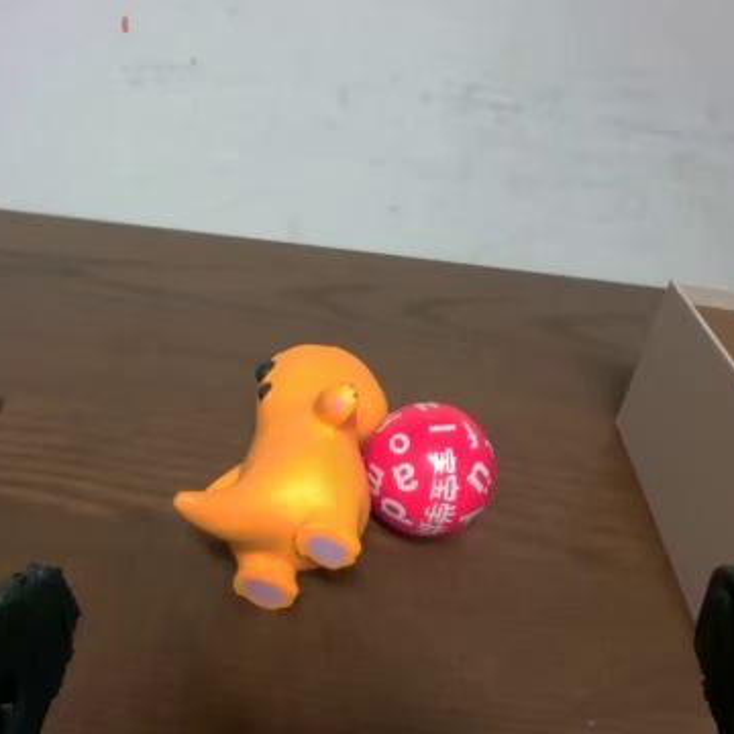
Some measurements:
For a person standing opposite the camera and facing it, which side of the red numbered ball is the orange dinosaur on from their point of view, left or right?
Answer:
right
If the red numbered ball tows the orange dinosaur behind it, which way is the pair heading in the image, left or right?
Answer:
right
